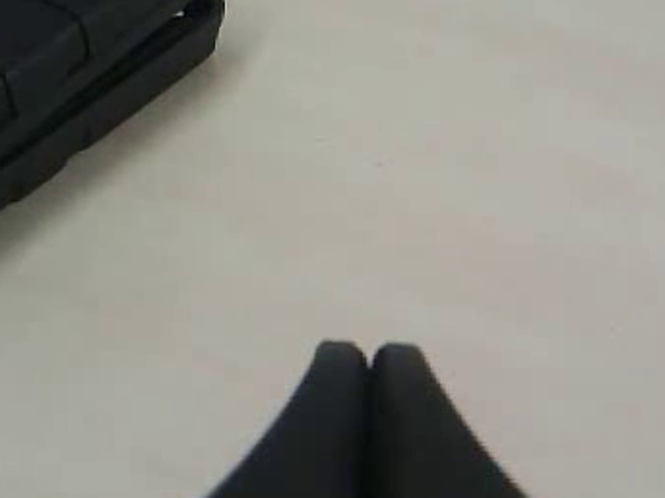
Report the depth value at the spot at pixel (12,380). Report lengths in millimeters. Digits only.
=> 292
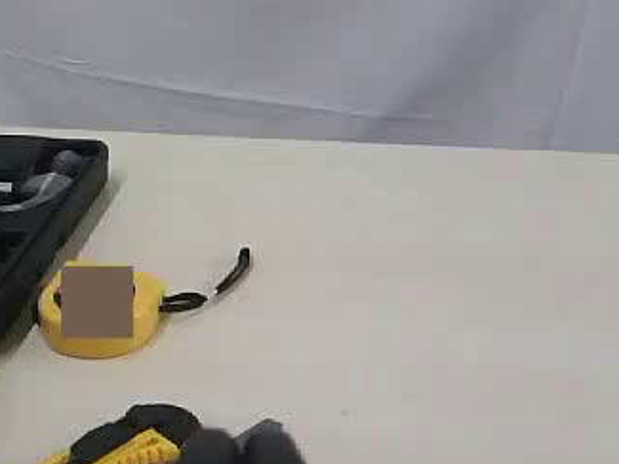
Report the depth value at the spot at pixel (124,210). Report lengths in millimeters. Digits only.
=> 591
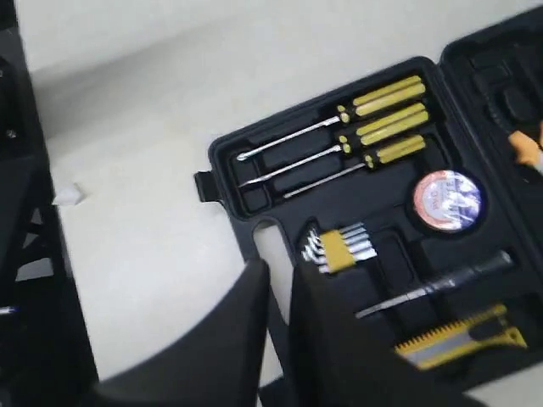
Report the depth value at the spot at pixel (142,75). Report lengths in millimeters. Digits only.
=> 448
